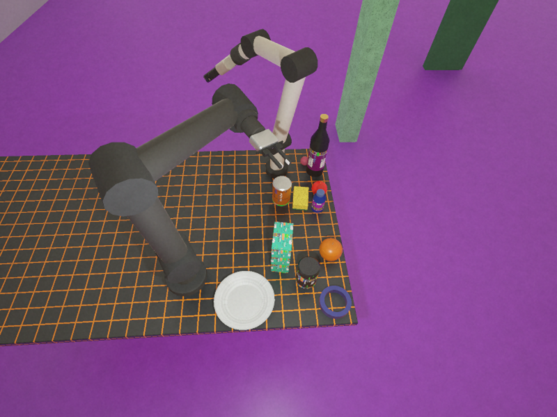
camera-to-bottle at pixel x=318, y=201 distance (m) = 1.27
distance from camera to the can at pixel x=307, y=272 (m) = 1.06
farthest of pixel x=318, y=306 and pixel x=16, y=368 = pixel x=16, y=368
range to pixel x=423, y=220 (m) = 2.31
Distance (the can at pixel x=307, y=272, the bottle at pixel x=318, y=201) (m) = 0.32
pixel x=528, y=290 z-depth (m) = 2.04
